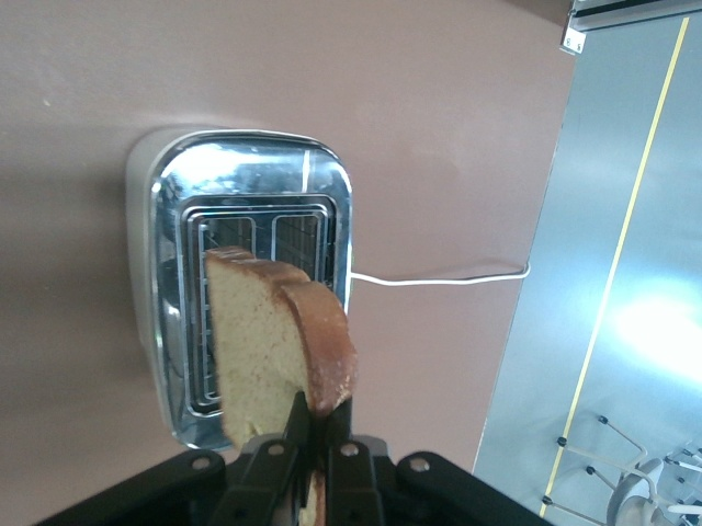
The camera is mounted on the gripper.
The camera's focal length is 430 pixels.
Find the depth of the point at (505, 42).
Roughly 61.4 cm from the viewpoint.
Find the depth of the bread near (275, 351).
Roughly 16.8 cm from the viewpoint.
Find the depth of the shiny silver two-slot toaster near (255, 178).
Roughly 29.3 cm from the viewpoint.
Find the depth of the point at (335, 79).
Roughly 49.7 cm from the viewpoint.
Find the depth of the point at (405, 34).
Roughly 52.8 cm from the viewpoint.
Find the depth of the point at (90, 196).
Roughly 40.1 cm from the viewpoint.
